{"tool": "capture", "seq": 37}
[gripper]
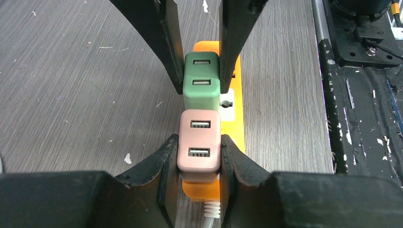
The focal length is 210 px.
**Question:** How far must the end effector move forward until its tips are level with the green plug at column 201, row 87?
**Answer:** Something like 2 centimeters.

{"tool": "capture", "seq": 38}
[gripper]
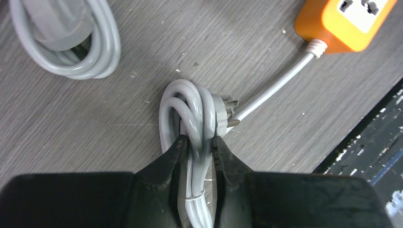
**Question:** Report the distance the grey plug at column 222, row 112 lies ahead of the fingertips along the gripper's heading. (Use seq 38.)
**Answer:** The grey plug at column 222, row 112 is 1 centimeter ahead.

